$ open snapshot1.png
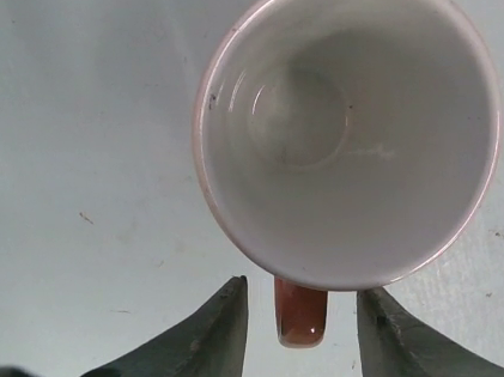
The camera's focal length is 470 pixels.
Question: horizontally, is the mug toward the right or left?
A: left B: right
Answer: B: right

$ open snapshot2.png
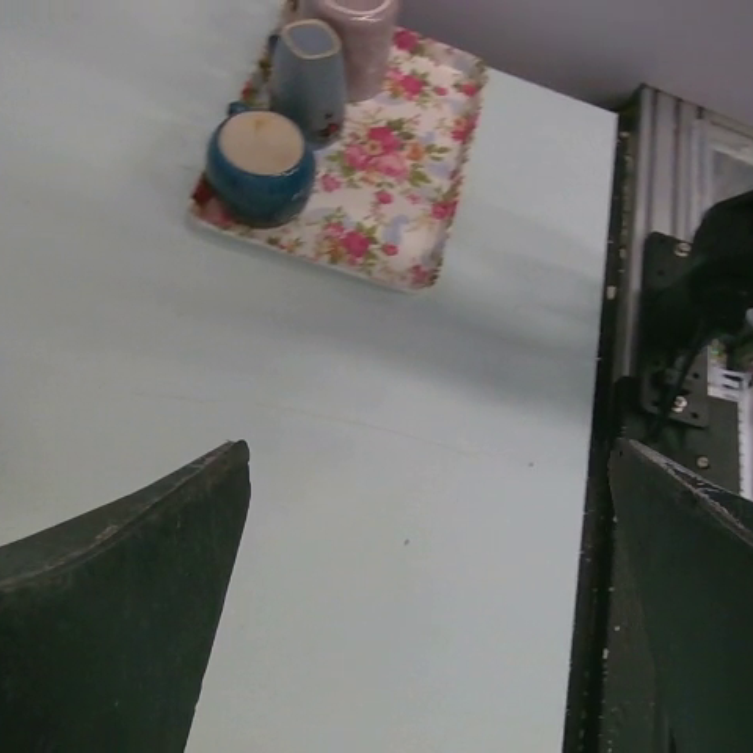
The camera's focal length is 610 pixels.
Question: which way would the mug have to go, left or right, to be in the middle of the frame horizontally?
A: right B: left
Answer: A: right

